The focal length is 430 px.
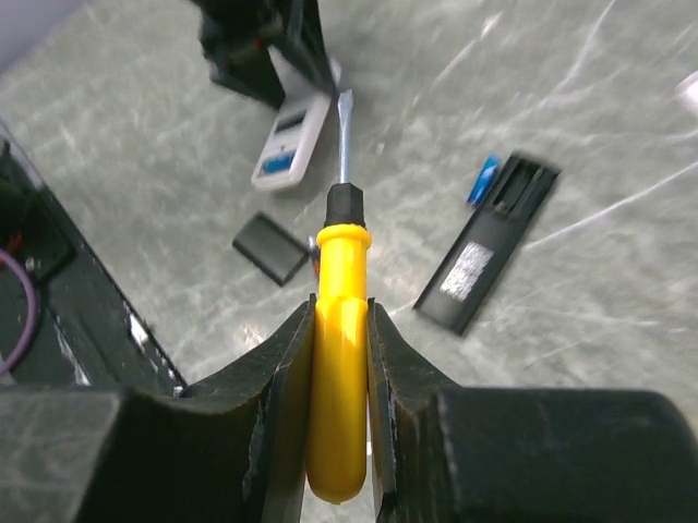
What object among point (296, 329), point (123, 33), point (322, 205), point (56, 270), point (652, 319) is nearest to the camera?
point (296, 329)

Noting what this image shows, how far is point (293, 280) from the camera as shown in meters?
0.352

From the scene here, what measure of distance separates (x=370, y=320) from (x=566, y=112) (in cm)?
30.7

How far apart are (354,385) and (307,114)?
0.999ft

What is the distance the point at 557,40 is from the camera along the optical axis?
0.373 m

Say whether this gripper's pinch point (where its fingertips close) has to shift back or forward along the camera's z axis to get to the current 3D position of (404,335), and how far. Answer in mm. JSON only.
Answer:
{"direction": "forward", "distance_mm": 165}

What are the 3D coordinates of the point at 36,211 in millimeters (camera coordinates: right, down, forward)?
(-337, -50, 447)

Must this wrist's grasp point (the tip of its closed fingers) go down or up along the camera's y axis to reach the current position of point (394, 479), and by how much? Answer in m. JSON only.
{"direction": "down", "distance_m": 0.017}

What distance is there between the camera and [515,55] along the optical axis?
14.89 inches

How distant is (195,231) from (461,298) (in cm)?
24.8

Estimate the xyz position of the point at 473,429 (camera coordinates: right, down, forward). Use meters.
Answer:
(0.010, 0.014, 0.035)

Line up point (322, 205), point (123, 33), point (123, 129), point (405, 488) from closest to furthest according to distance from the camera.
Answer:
point (405, 488) → point (322, 205) → point (123, 129) → point (123, 33)

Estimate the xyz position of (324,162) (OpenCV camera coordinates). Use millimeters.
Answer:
(-29, -87, 387)

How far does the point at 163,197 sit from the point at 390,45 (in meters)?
0.269

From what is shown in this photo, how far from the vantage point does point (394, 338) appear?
0.108 m

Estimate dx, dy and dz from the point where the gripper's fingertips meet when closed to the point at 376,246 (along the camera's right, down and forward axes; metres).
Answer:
(0.021, -0.029, 0.195)

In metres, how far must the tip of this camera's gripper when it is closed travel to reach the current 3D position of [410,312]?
0.177

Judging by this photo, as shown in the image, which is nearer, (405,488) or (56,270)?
(405,488)

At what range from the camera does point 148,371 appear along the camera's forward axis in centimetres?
35.5

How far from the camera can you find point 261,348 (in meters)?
0.102

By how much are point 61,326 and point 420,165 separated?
356 mm

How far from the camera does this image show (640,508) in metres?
0.029

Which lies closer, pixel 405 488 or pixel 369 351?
pixel 405 488

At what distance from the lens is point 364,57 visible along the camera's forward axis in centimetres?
42.1

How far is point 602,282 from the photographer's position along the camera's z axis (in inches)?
11.53

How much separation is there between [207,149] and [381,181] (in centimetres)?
18.6
